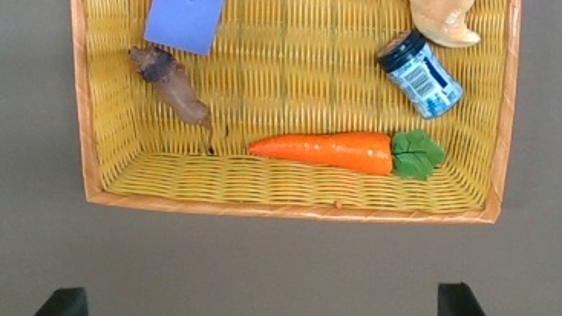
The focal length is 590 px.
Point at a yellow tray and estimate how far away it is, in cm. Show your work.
Position in the image: (88, 60)
Edge pixels: (73, 48), (517, 71)
Span in pixels = √((517 − 73)² + (71 − 48)²) = 445 px
Real span ≈ 39.7 cm
Depth = focal length × real span / span in pixels = 590 × 39.7 / 445 = 52.6 cm
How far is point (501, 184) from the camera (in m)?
0.556
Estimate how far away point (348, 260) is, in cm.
63.2
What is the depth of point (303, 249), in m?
0.630
